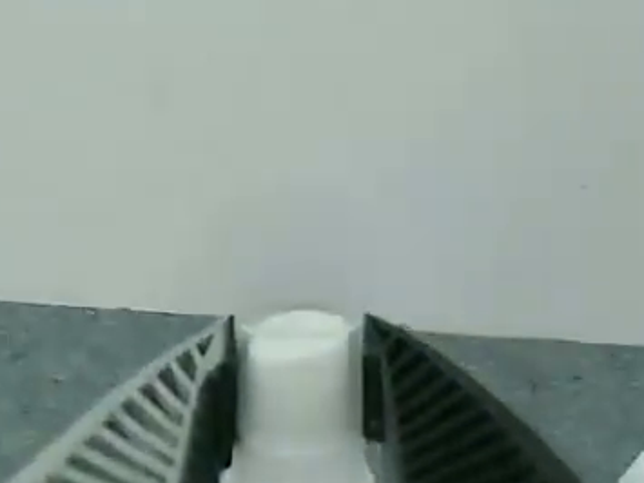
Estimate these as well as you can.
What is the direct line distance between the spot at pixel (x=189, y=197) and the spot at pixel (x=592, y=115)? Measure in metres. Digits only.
0.249
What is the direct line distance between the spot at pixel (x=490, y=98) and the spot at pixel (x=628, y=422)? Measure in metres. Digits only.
0.211
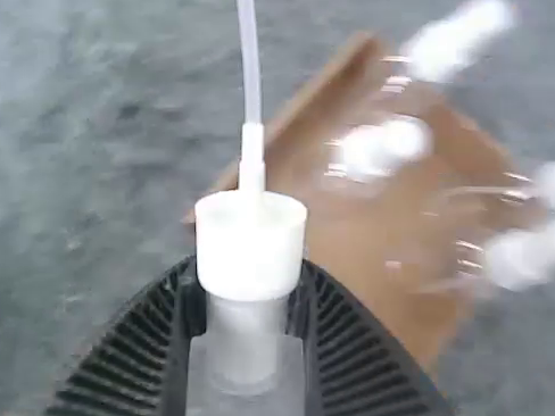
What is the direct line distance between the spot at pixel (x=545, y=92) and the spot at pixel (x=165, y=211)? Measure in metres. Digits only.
0.286
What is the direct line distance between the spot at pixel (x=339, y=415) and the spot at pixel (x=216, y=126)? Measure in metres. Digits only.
0.264
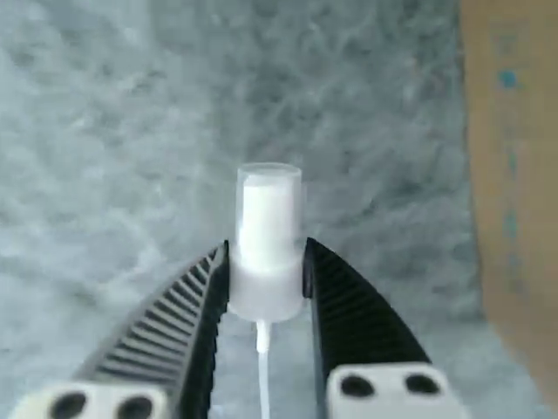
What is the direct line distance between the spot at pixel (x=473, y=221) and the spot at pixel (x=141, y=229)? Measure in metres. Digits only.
0.119
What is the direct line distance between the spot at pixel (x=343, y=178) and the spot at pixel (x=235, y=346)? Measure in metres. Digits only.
0.088
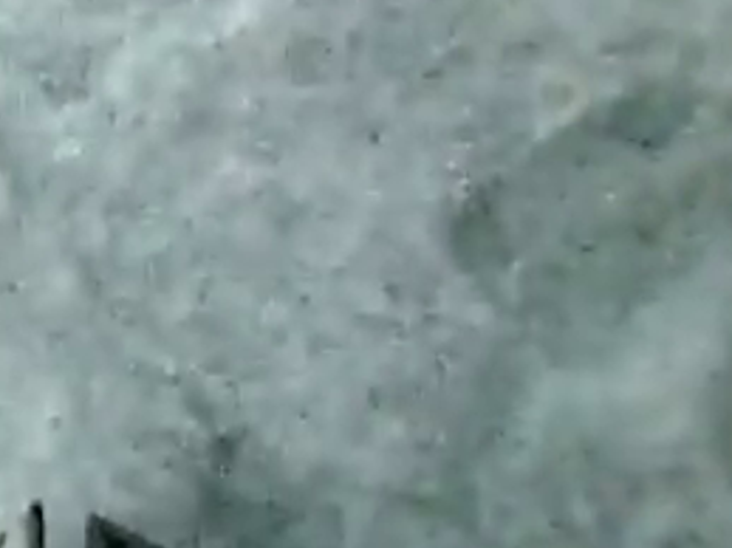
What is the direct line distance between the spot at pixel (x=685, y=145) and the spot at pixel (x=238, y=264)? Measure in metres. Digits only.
0.054
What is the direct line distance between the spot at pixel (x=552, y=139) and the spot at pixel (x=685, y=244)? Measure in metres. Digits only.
0.020
